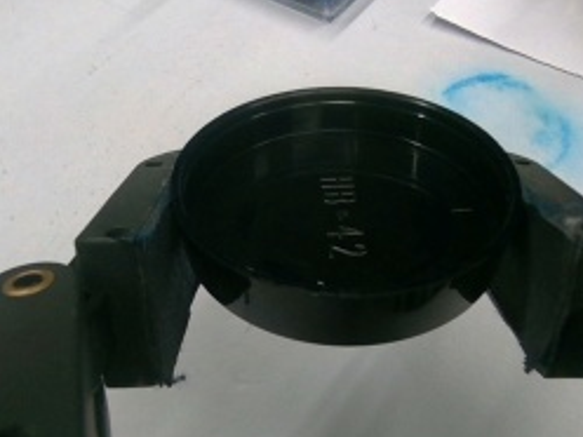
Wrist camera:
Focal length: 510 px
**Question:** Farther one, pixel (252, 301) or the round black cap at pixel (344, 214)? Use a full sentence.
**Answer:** Checking pixel (252, 301) against the round black cap at pixel (344, 214), the farther from the camera turns out to be the round black cap at pixel (344, 214).

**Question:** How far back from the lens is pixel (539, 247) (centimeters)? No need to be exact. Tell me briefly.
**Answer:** The depth of pixel (539, 247) is 8 cm.

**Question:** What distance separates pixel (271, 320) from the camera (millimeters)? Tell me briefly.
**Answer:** Along the camera's viewing axis, pixel (271, 320) is 77 mm out.

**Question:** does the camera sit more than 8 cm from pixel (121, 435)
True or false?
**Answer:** true

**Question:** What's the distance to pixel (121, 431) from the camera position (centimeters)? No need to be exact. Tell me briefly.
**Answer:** Along the camera's viewing axis, pixel (121, 431) is 14 cm out.

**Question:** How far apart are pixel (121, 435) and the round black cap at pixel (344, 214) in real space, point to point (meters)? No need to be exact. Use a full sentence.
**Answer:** From pixel (121, 435) to the round black cap at pixel (344, 214) it is 0.09 m.

